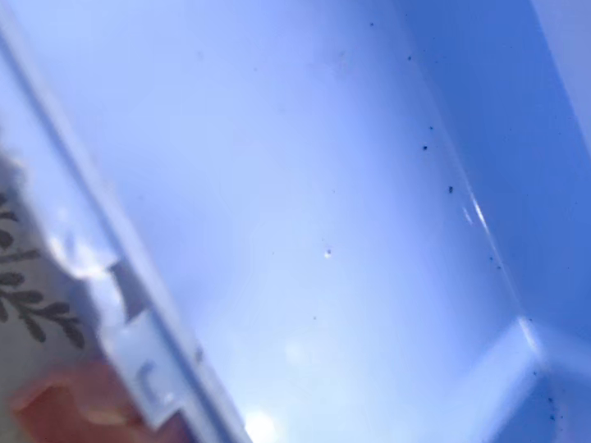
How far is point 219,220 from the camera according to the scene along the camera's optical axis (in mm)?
137

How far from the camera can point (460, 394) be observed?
7.39 inches

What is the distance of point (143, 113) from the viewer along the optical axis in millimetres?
127

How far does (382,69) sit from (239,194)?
6.0 centimetres

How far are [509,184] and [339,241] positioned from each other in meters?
0.060

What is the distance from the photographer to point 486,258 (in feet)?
0.640

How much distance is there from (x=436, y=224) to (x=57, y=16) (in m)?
0.124

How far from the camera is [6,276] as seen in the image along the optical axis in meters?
0.123

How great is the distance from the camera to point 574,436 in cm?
20.8

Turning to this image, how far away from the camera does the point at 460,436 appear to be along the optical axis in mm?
188

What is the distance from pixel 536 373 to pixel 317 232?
113mm

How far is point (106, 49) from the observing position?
0.404 ft

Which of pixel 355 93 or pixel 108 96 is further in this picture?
pixel 355 93

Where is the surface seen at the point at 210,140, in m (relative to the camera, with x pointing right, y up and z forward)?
(-0.021, 0.019, 0.135)

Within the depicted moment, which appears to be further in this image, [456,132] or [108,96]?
[456,132]

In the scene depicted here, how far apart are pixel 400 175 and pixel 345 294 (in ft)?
0.127

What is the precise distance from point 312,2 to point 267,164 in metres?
0.045

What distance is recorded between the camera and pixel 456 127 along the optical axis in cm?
17.8

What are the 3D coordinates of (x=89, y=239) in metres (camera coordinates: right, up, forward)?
(-0.024, -0.002, 0.065)

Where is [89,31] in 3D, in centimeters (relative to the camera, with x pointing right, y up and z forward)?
(-4.6, 4.0, 12.2)
